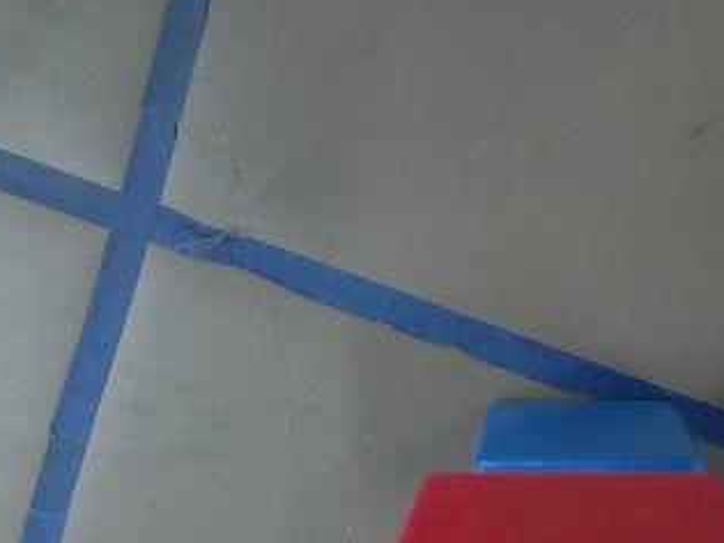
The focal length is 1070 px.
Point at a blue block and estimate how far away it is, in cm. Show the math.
Position in the image: (658, 426)
Opposite edges: (483, 436), (690, 436)
Size in the image = 690 − 483 = 207 px
True size ≈ 4.7 cm
Distance = focal length × true size / size in the image = 1070 × 4.7 / 207 = 24.3 cm
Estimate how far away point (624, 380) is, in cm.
27.1
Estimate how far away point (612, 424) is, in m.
0.252
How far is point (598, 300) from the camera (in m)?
0.267
